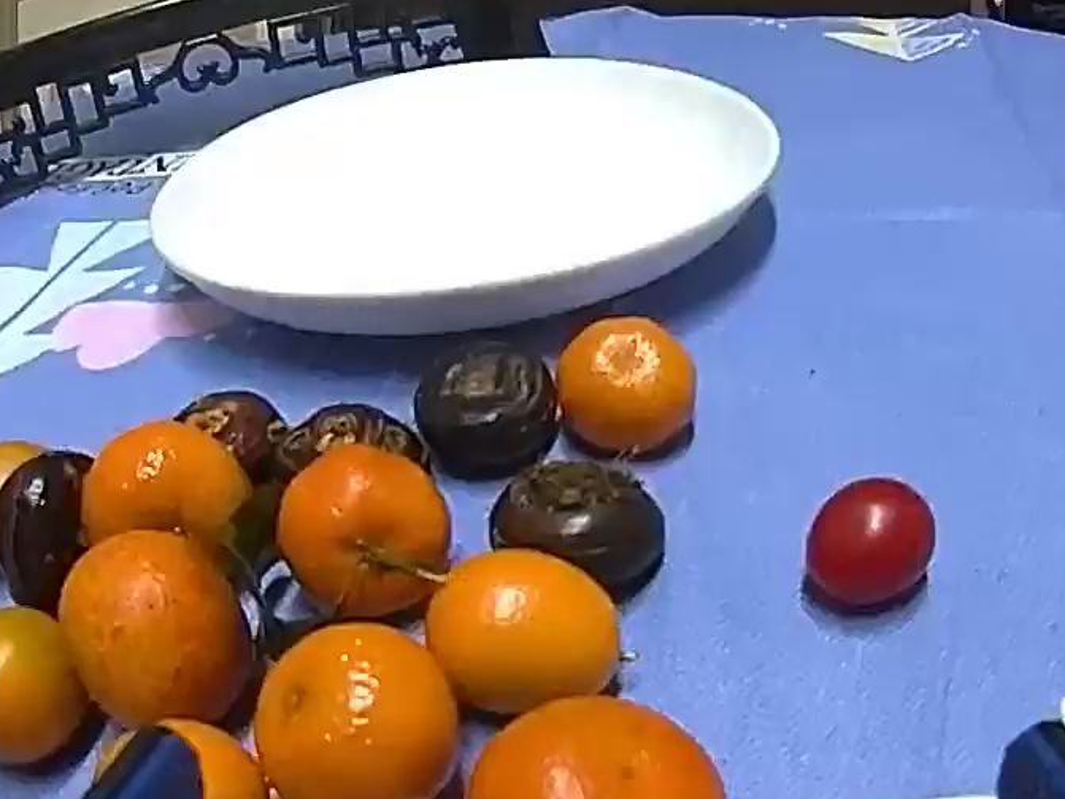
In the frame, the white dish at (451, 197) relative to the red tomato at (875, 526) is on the left.
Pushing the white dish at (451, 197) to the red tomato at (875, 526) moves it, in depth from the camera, closer
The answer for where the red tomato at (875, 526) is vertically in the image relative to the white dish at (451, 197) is down.
